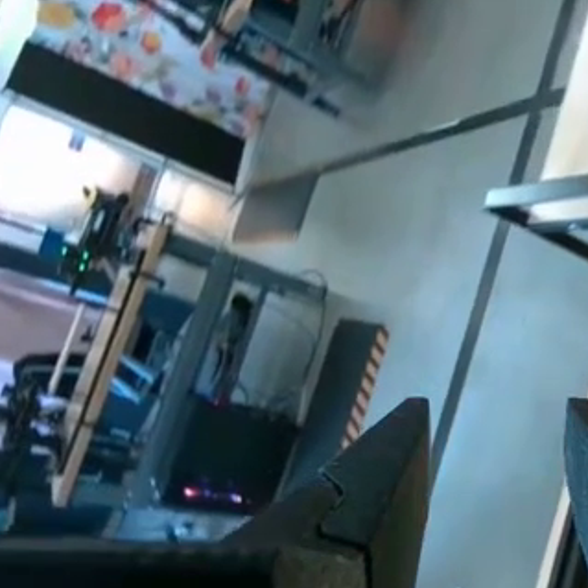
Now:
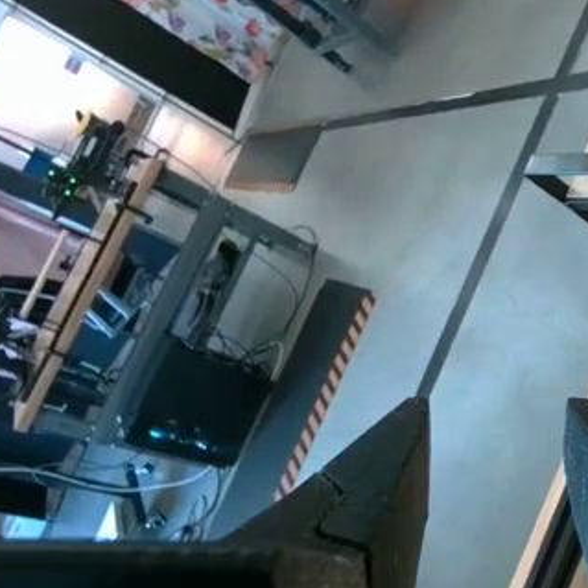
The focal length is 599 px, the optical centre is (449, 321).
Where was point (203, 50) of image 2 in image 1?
[196, 113]
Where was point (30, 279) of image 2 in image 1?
[54, 355]
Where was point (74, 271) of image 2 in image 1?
[96, 342]
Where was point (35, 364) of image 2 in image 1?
[68, 437]
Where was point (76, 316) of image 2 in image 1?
[102, 385]
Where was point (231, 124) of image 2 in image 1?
[231, 180]
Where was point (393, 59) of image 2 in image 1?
[379, 98]
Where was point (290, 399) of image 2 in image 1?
[317, 441]
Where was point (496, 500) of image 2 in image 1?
[530, 518]
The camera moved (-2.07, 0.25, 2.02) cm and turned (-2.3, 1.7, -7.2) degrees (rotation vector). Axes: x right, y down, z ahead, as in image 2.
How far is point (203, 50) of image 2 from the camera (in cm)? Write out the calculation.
Same point in image 1: (196, 113)
Lens distortion: small
Without the rotation = (196, 113) rotated by (2.3, -1.7, 7.2) degrees = (201, 51)
Parallax in x = 201 - 203 = -2 px, too small to triangulate
Estimated depth ≈ 501.0 cm
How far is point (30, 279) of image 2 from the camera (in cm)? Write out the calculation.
Same point in image 1: (54, 355)
Lens distortion: too large to triangulate
Estimated depth ≈ 305.8 cm
